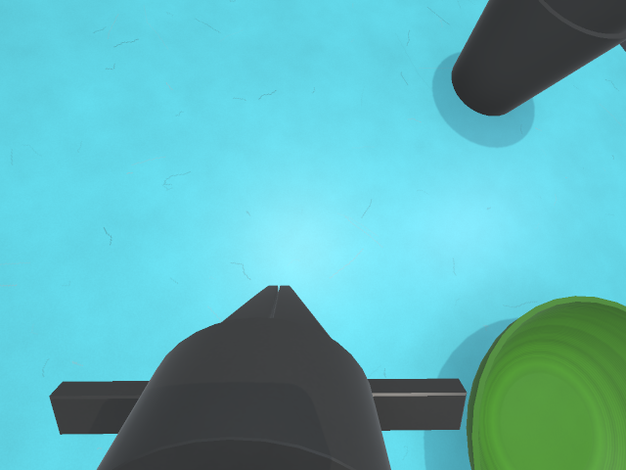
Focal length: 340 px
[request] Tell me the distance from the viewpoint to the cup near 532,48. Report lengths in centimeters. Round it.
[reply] around 19 cm
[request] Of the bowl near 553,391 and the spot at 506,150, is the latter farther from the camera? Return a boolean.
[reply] true
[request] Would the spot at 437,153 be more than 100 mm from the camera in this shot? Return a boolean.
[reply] true
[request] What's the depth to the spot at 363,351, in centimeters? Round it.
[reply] around 20 cm
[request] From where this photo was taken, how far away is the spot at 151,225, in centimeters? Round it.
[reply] around 20 cm
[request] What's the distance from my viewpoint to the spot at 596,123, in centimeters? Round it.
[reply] around 27 cm
